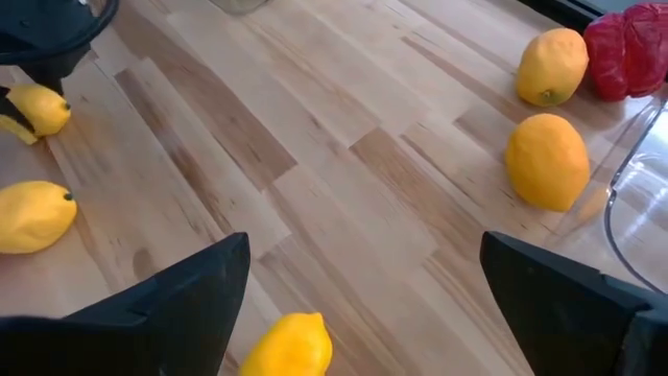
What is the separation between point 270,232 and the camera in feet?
0.933

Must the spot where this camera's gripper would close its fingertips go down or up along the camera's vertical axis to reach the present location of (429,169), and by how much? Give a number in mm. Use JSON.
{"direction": "up", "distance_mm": 36}

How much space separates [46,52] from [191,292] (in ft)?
0.865

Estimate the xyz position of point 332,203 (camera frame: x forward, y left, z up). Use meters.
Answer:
(0.293, 0.006, -0.011)

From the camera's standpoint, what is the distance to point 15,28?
0.224 m

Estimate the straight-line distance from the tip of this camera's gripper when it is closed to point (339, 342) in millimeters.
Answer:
164

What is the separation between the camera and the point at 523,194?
0.269 metres

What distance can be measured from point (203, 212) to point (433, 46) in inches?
11.40

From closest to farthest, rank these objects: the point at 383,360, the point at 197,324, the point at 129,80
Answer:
the point at 197,324
the point at 383,360
the point at 129,80

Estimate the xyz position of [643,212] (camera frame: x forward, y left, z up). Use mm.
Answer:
(273, -246, -18)

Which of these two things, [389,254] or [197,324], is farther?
[389,254]

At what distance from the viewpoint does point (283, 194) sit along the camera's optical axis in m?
0.299

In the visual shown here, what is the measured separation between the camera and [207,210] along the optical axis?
0.296m

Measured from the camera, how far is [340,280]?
264mm

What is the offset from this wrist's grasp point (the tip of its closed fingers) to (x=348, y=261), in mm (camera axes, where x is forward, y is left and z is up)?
(161, 4, -38)

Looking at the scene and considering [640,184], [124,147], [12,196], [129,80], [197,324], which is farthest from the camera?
[129,80]

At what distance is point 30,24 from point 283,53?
8.30 inches

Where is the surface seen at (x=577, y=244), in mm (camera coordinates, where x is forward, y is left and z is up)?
(265, -187, -43)

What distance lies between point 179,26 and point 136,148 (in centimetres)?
17.3

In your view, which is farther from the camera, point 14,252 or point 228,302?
point 14,252

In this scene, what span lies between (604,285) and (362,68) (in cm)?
32.5

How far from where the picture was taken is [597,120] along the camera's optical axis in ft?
1.023

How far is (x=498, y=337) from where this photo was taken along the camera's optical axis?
0.787 feet

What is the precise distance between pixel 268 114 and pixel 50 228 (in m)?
0.207

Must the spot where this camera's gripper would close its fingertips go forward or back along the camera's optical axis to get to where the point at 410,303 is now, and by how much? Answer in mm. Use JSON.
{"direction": "forward", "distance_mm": 145}

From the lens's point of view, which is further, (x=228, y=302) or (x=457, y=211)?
(x=457, y=211)

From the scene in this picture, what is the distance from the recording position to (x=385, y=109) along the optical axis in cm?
33.3
